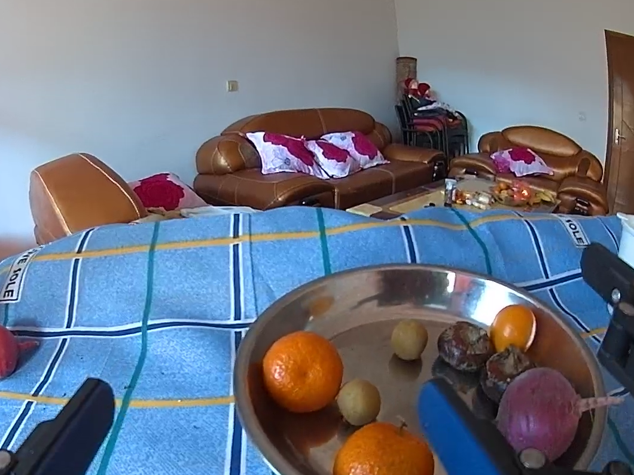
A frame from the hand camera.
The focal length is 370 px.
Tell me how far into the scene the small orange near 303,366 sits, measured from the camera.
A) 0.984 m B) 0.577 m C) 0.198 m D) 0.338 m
C
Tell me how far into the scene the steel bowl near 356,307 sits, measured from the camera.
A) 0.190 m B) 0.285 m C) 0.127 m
B
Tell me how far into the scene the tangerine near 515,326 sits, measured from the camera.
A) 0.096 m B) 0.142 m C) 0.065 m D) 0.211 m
D
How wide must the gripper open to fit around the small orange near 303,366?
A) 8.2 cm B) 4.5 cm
B
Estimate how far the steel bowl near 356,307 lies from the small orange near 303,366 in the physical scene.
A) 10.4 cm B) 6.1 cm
A
